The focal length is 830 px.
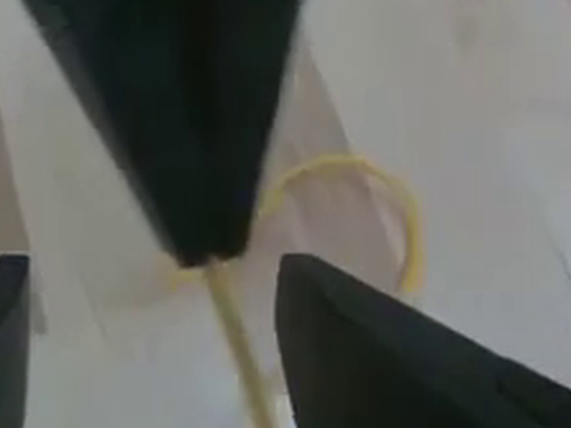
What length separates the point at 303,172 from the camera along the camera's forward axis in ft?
0.745

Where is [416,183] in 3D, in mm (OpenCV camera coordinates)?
(33, -9, 236)

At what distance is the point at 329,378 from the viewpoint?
95 millimetres

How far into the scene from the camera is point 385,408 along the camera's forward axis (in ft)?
0.275

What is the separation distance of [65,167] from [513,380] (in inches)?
5.90

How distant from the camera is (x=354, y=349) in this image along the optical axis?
0.292 feet

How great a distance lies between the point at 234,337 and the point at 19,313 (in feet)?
0.391

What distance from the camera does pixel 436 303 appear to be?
8.80 inches

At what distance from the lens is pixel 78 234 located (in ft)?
0.662

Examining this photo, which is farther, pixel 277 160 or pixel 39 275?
pixel 277 160

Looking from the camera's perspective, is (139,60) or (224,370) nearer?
(139,60)

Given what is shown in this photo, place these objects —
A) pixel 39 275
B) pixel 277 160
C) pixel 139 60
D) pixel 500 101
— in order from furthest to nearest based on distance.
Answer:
pixel 500 101 → pixel 277 160 → pixel 39 275 → pixel 139 60

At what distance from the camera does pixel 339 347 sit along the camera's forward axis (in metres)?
0.092

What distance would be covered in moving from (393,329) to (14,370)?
3.9 centimetres

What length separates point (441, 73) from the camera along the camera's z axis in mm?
253

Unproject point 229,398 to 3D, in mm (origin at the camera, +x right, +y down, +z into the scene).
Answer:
(-14, 42, 198)

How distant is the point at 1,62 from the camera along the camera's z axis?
213 mm

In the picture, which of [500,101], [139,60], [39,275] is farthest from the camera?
[500,101]

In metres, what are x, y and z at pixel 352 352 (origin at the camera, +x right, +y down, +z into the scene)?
(0.006, 0.014, 0.090)

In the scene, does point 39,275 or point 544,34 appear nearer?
point 39,275

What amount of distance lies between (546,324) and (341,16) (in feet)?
0.323

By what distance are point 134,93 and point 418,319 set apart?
0.040 metres

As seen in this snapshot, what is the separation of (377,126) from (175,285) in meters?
0.074
